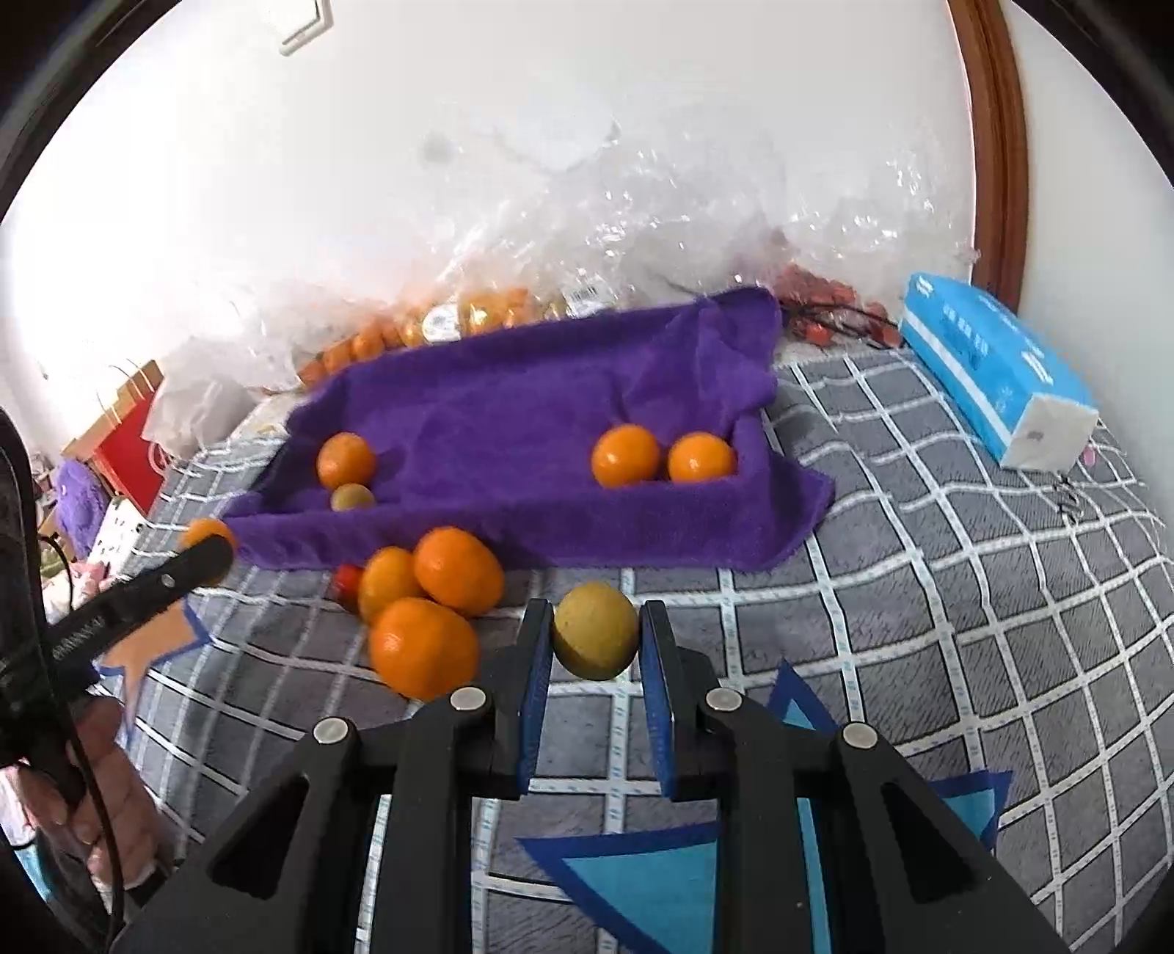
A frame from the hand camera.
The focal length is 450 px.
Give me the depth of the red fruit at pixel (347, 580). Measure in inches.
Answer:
7.8
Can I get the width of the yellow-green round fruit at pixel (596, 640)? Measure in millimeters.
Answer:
20
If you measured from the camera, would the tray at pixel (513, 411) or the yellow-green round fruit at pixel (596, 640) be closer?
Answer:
yellow-green round fruit
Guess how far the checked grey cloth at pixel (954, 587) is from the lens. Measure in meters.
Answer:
0.145
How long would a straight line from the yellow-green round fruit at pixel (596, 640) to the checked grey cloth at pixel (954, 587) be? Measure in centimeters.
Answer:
15.8
